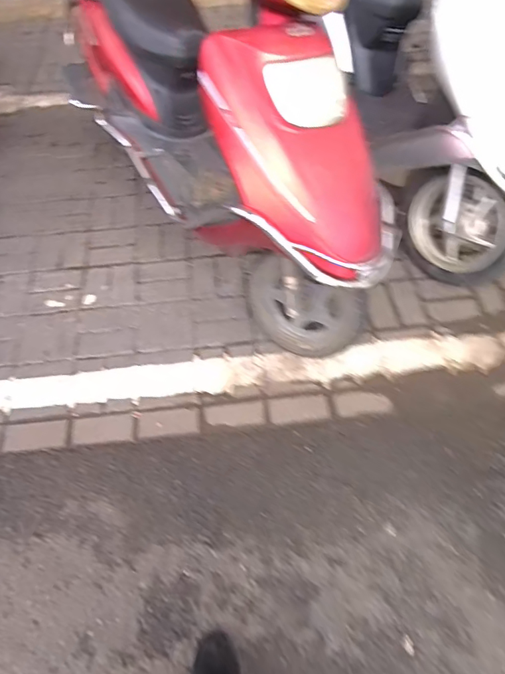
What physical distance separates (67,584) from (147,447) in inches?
15.49

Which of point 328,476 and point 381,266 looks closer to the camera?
point 381,266

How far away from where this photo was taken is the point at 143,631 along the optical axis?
1256mm

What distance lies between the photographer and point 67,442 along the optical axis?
1490 millimetres

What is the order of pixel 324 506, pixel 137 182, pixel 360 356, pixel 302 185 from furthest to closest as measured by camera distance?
1. pixel 137 182
2. pixel 360 356
3. pixel 324 506
4. pixel 302 185

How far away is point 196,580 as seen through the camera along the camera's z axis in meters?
1.315

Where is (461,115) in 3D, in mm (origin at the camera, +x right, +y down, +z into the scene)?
(605, -642, 1347)

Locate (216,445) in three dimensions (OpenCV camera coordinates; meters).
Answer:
(-0.113, 0.324, 1.501)

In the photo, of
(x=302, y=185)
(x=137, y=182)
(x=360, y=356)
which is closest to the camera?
(x=302, y=185)

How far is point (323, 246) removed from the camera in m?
1.177

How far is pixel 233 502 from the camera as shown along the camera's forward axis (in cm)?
141.7

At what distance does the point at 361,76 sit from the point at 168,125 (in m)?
0.883

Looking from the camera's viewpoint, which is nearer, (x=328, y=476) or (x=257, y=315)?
(x=328, y=476)

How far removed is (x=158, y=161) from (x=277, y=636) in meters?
1.490

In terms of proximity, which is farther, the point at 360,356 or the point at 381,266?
the point at 360,356

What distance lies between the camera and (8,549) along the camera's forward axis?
1.339 meters

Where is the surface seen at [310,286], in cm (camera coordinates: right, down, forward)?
(17.7, -15.9, 146.0)

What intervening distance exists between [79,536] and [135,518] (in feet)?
0.505

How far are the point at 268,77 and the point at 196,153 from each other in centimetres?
68.4

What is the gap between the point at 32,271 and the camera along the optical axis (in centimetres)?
187.2

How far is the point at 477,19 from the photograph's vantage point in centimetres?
134.2

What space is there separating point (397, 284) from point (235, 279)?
610mm

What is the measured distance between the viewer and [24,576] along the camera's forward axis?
131.2 cm
